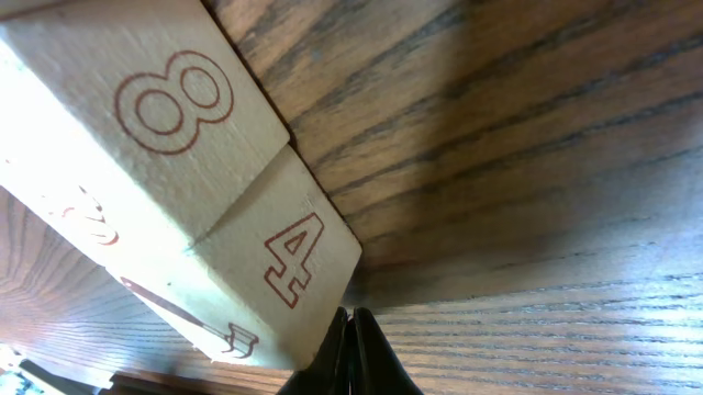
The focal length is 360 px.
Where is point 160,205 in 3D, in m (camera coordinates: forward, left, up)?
(0.045, 0.024, -0.001)

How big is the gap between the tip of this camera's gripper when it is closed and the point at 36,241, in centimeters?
16.7

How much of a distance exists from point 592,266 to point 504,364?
4.3 cm

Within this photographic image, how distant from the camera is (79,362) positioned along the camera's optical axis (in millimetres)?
383

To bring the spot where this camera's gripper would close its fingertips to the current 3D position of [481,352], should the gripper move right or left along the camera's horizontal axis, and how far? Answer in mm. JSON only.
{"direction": "right", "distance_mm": 35}

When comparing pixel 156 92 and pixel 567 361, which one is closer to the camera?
pixel 156 92

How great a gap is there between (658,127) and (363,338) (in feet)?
0.196

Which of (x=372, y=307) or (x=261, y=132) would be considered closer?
(x=261, y=132)

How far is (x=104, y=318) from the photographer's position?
218 mm

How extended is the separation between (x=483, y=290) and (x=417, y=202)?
2.7 centimetres

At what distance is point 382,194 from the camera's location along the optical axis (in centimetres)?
7.0

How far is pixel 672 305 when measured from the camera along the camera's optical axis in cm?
6.2

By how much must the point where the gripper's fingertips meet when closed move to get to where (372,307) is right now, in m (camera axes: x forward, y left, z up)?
(0.002, -0.007, 0.004)

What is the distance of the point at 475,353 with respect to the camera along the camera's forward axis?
94 millimetres

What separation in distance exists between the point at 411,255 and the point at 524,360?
0.042 m

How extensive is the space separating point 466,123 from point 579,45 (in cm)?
1.7

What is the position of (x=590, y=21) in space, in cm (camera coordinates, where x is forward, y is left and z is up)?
(4.1, -2.8, 2.0)

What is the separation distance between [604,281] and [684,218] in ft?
0.057

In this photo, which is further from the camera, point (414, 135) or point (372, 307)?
point (372, 307)

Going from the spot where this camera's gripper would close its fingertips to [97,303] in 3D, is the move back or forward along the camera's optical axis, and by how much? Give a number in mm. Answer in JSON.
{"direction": "forward", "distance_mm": 107}

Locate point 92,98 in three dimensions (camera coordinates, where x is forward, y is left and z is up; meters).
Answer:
(0.041, 0.030, 0.011)

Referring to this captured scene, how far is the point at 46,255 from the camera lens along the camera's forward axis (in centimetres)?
17.7

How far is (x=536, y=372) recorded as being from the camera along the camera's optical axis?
0.089 metres

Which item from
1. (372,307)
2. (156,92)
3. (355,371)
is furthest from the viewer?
(372,307)

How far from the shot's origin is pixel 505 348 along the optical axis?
0.286 feet

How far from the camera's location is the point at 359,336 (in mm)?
75

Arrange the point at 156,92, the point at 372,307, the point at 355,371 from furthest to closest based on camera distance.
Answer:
the point at 372,307, the point at 355,371, the point at 156,92
